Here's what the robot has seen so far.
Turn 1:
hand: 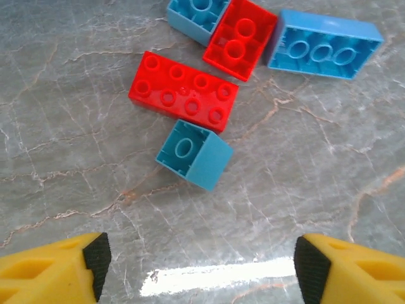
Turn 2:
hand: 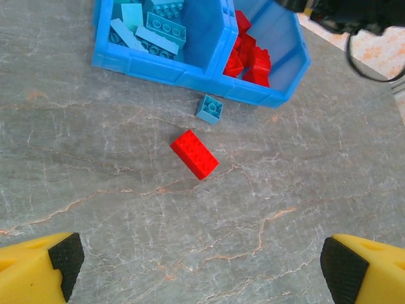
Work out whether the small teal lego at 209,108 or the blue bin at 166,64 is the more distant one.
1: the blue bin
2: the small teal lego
2

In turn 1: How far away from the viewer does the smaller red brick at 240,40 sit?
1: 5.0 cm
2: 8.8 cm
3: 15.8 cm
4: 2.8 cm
3

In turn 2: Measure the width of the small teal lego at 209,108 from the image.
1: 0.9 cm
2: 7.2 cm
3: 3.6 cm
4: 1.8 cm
3

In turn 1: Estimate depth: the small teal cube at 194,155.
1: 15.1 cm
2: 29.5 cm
1

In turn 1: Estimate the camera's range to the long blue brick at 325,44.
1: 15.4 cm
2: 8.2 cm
1

